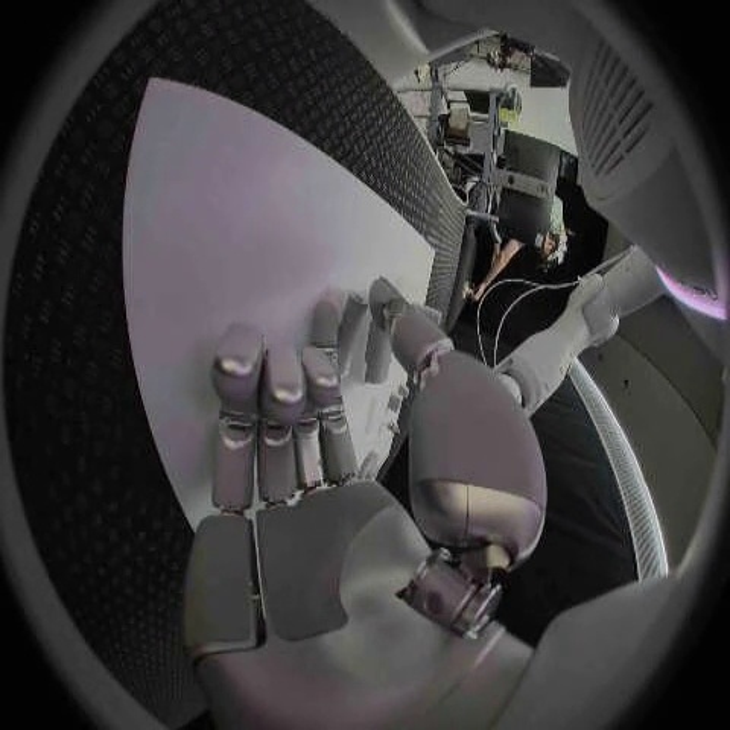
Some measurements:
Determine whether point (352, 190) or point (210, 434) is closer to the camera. Point (210, 434), it seems.
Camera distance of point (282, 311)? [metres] Roughly 0.108m.
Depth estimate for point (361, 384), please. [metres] Maybe 0.220m.
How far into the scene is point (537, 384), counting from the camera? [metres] 0.327m.
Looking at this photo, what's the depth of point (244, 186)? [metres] Depth: 0.067m.
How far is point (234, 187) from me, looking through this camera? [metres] Maybe 0.064m.
